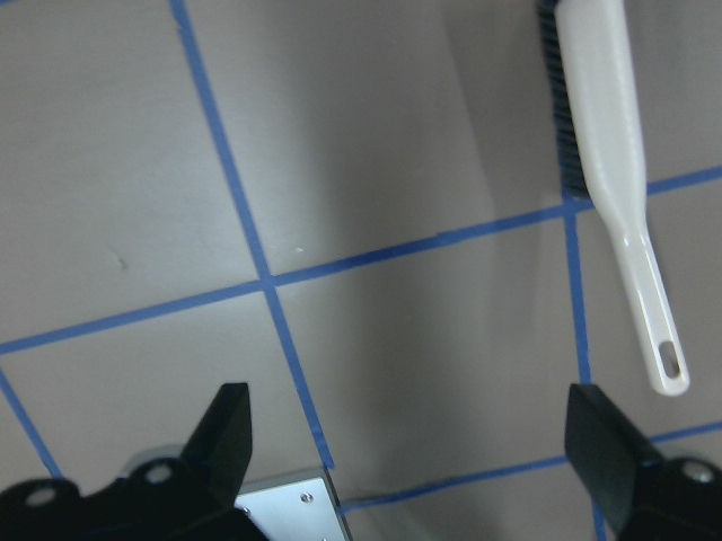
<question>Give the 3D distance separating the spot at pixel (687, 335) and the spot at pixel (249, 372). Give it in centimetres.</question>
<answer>~37.7 centimetres.</answer>
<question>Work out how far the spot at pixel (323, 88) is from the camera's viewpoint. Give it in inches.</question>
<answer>~14.5 inches.</answer>
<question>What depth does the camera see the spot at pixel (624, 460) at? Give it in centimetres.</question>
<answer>~11.2 centimetres.</answer>
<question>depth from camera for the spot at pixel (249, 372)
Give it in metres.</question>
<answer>~0.450 metres.</answer>
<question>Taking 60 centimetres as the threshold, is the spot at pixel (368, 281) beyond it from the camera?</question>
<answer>No.</answer>
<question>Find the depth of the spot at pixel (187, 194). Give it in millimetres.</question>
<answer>~392 millimetres.</answer>
